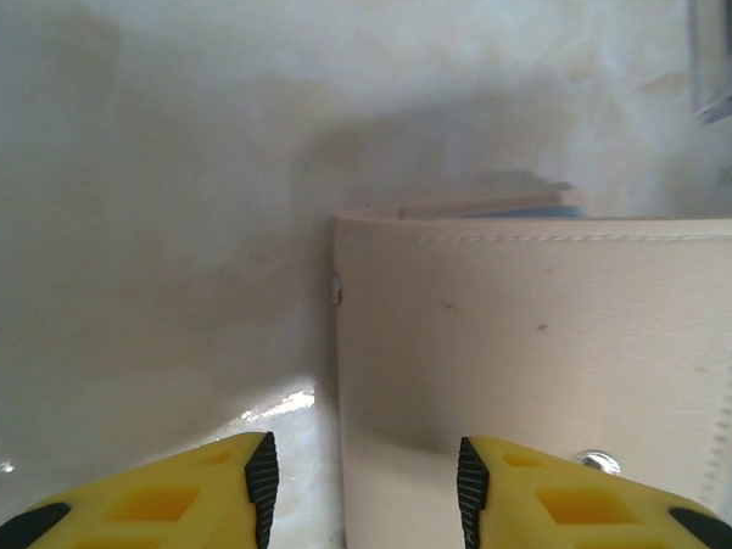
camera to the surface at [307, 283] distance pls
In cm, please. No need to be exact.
About 11 cm from the camera.
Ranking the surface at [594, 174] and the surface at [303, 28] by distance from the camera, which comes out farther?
The surface at [594, 174] is more distant.
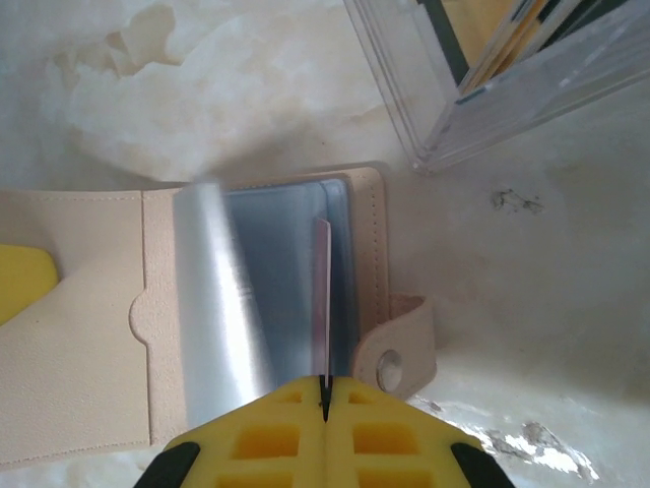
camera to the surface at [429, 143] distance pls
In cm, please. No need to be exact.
About 13 cm from the camera.
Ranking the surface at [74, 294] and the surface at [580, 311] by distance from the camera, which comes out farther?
The surface at [74, 294] is more distant.
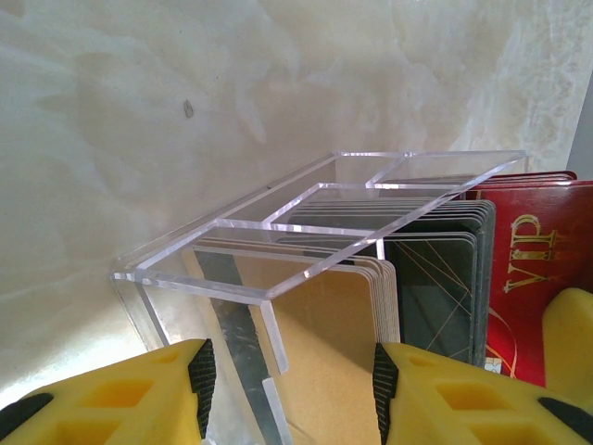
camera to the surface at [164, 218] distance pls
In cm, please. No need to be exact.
About 11 cm from the camera.
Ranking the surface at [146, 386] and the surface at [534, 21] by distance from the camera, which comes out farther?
The surface at [534, 21] is more distant.
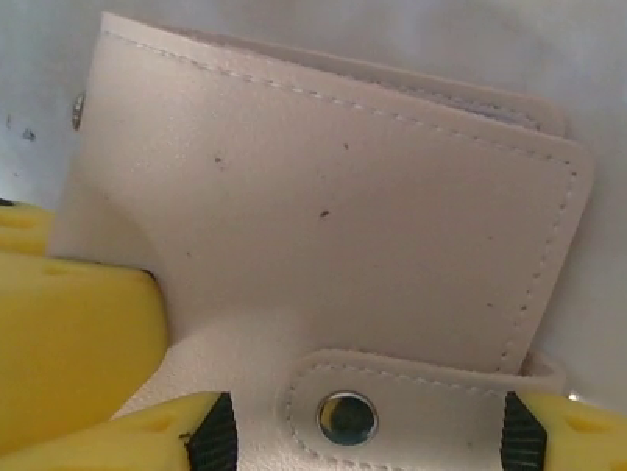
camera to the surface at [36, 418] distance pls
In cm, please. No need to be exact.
About 8 cm from the camera.
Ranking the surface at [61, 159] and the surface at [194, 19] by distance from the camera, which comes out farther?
The surface at [61, 159] is more distant.
